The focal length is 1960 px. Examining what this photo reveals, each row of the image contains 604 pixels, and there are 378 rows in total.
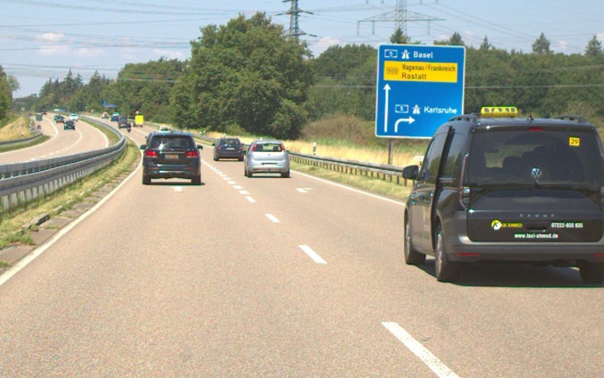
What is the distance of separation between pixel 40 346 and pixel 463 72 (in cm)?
6144

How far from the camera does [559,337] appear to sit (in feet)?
49.7

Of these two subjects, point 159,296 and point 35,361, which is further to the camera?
point 159,296

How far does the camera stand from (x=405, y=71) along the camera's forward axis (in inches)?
2942

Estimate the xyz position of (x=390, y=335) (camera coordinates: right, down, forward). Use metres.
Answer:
(0.68, 1.11, 14.99)

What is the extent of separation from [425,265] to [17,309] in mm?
7425

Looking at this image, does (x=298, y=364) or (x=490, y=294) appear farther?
(x=490, y=294)

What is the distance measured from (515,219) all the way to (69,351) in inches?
283

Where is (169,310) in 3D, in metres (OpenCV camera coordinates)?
(-1.14, 1.04, 16.90)

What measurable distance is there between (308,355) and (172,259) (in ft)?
32.4

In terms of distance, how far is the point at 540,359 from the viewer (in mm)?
13563

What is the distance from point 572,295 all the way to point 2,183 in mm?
15193

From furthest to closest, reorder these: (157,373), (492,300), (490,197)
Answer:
(490,197) → (492,300) → (157,373)

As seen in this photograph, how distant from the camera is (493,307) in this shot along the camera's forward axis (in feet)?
57.7

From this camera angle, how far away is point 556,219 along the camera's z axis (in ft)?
64.5

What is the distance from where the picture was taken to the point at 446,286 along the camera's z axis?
20.0m

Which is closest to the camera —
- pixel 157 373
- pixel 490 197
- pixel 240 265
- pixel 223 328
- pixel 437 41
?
pixel 157 373

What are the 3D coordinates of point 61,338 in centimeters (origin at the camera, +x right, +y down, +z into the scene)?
(-177, 110, 1443)

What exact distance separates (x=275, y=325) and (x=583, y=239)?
5.06 meters

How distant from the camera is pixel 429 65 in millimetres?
74708

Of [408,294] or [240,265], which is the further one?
[240,265]

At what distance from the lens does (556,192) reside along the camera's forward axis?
1968 centimetres

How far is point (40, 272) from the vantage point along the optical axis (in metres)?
20.9
